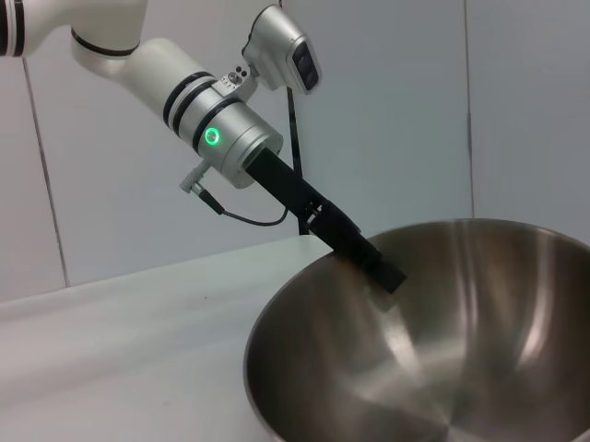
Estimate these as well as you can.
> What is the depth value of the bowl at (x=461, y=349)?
Close to 41.0 centimeters.
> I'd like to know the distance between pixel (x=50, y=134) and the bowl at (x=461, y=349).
Around 64.9 centimeters.
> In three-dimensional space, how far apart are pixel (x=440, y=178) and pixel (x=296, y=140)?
Approximately 36.2 centimeters.
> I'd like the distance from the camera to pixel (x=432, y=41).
Around 68.3 centimeters.
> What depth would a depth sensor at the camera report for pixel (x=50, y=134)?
Depth: 79.8 centimeters.
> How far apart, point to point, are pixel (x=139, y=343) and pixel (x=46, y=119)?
roughly 38.7 centimeters
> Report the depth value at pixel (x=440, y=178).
About 71.9 centimeters from the camera.
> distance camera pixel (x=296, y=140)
It's 101.4 centimeters away.
